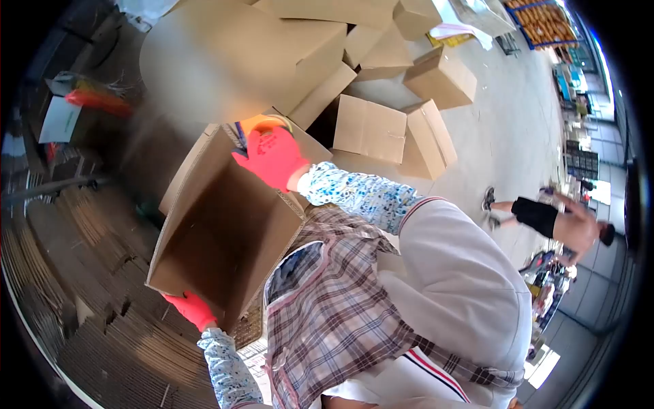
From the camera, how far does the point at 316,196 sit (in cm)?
34.2

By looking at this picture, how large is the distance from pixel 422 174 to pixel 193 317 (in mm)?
1637

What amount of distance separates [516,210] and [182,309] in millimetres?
2491

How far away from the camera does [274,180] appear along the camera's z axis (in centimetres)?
33.4

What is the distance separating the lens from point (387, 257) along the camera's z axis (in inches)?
14.37

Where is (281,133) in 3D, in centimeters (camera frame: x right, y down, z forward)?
(-6.6, -13.1, 34.6)

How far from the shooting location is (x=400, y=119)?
3.139ft

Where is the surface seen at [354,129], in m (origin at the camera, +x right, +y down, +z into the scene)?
(0.158, -0.363, 0.910)

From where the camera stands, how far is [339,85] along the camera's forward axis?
2.914ft

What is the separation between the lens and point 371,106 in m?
0.907

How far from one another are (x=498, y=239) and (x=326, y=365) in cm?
257.8

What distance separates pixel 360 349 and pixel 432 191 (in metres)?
1.725

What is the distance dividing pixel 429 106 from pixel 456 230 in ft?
3.670

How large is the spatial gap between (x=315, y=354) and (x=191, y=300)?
0.367 m

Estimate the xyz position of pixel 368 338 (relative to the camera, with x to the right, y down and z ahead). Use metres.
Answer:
(0.048, 0.127, 0.177)

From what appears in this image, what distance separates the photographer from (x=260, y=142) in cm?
33.0

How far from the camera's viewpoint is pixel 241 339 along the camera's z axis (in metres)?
0.993

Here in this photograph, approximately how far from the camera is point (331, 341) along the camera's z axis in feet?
0.656
